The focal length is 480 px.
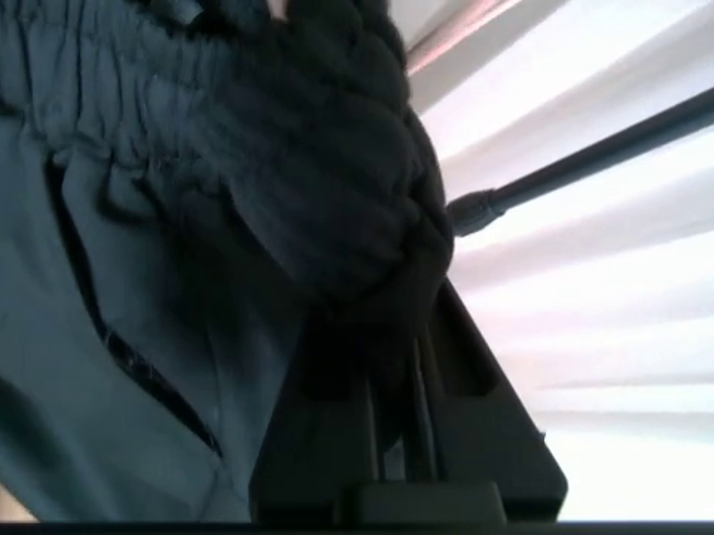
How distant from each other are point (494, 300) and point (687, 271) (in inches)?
15.49

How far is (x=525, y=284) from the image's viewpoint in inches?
41.17

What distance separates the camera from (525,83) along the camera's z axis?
29.45 inches

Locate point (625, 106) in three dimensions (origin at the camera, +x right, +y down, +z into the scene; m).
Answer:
(0.388, -0.233, 0.696)

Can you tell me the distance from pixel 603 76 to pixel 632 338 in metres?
0.56

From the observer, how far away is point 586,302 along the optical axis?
1000mm

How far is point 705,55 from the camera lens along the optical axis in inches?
23.75

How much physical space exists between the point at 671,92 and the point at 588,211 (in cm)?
24.7

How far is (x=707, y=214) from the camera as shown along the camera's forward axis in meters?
0.75

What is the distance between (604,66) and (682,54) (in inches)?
3.56

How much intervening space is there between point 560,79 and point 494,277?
0.47 meters

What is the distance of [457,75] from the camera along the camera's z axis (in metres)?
0.77

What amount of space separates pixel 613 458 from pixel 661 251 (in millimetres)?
692

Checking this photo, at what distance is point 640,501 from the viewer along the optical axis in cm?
114.7

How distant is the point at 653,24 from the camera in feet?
2.00

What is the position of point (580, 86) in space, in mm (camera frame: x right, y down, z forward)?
(330, -267, 709)

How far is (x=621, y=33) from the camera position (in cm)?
63.5

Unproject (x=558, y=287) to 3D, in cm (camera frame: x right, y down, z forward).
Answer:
(42.1, 4.2, 100.9)
